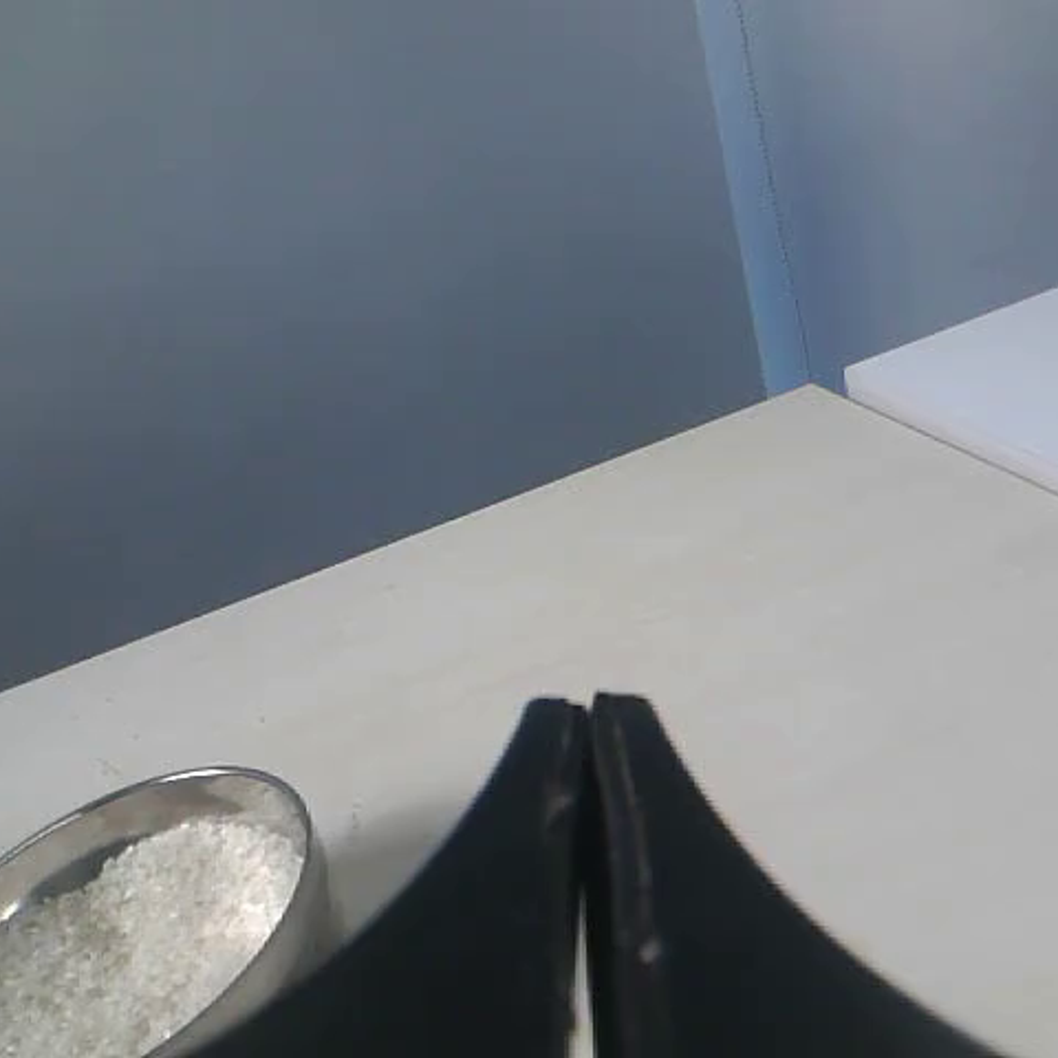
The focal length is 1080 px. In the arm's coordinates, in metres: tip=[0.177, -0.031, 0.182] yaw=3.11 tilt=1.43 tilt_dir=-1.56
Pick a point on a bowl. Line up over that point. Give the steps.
Bowl: at (303, 821)
Where the gripper would land: below the image
Gap right in the image ≈ -0.136 m
Gap up in the image ≈ 0.170 m
Image right, in the arm's axes = (cos(yaw), sin(yaw)) = (cos(3.11), sin(3.11)) = (-1.000, 0.032)
Image up, in the arm's axes = (-sin(yaw), cos(yaw)) = (-0.032, -1.000)
Move = gap right × image right + gap up × image up = -0.136 × (-1.000, 0.032) + 0.170 × (-0.032, -1.000) = (0.131, -0.174) m
Target = tip + move = (0.177, -0.031) + (0.131, -0.174) = (0.308, -0.205) m
Length of the move = √(0.131² + (-0.174)²) = 0.218 m
Lined up to begin with (within 0.02 m)? 0.218 ≥ 0.02, so no
